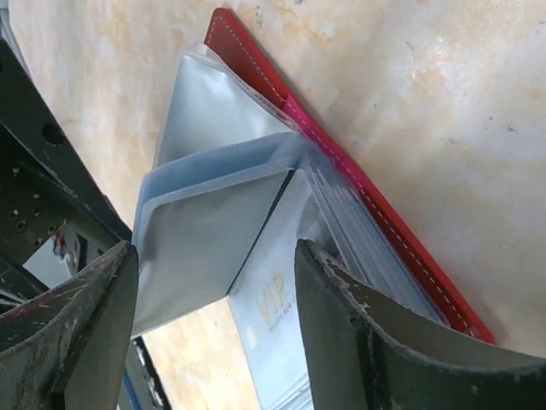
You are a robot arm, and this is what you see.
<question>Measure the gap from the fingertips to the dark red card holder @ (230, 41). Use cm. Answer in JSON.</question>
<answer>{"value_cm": 9.0}</answer>
